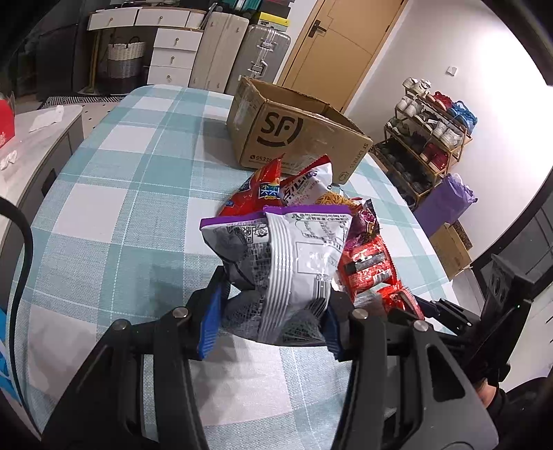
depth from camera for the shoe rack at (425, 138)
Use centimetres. 149.9 centimetres.
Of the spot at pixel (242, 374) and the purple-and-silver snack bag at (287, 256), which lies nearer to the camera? The purple-and-silver snack bag at (287, 256).
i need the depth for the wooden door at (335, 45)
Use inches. 70.2 inches.
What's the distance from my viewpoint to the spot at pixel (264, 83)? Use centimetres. 38.3 centimetres.
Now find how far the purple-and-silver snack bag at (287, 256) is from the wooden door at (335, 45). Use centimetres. 275.4 centimetres.
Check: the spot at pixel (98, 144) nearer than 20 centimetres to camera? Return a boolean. False
